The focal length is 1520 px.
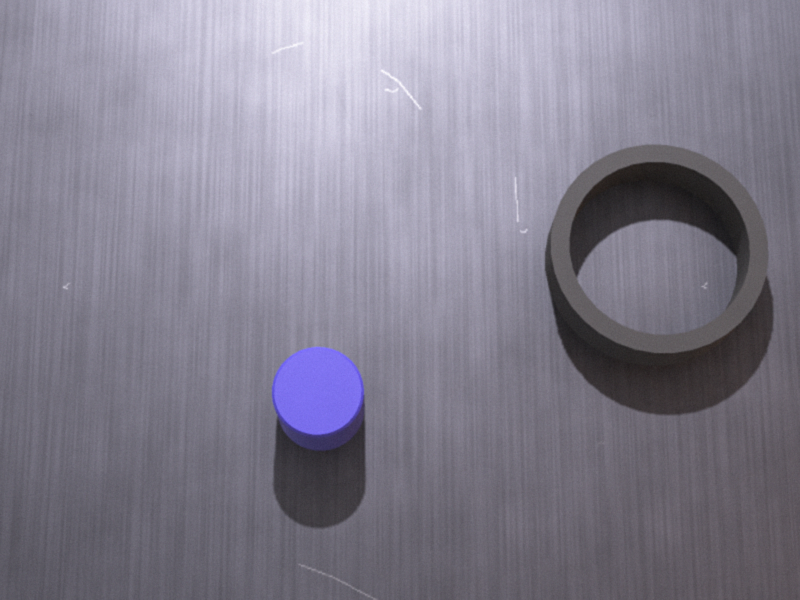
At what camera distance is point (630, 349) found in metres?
0.629

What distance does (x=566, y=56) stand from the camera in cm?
68.6

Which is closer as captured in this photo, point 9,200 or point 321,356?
point 321,356

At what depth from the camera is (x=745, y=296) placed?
0.633 meters

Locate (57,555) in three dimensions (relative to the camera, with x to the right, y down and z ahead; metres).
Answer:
(-0.141, 0.105, 0.626)

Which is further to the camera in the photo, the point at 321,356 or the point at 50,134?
the point at 50,134

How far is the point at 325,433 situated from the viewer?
0.606 metres

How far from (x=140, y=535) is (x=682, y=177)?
276 millimetres

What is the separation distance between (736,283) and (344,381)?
17.8 centimetres

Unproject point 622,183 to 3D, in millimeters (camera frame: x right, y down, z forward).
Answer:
(98, -51, 671)

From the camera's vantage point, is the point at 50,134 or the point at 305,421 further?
the point at 50,134

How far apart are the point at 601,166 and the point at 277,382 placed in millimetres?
166

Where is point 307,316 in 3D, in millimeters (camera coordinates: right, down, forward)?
(-40, 7, 654)

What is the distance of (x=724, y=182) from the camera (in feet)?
2.120

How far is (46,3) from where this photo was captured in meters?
0.690

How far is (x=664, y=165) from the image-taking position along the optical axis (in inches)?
25.67

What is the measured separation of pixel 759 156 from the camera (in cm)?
67.5

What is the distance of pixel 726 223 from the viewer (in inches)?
26.13

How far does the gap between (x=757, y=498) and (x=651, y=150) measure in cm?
15.3

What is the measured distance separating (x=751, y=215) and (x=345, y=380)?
0.186 metres

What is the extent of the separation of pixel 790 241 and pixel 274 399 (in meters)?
0.237
